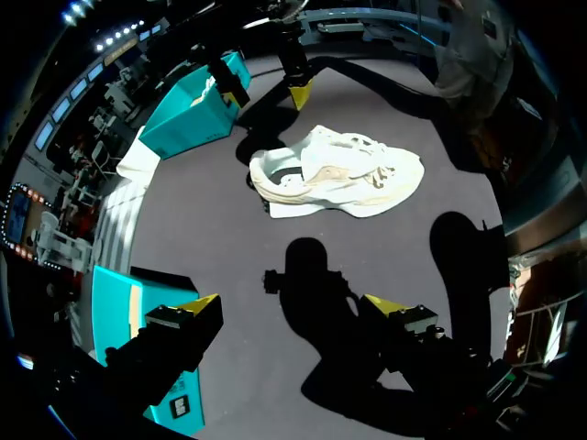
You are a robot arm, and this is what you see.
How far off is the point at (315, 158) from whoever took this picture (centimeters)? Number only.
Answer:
25.2
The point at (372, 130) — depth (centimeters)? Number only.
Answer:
36.7
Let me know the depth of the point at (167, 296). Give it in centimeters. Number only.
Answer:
26.5
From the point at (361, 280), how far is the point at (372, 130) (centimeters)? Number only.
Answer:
31.6
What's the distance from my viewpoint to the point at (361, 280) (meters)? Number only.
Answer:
0.279
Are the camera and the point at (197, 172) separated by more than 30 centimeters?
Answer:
yep
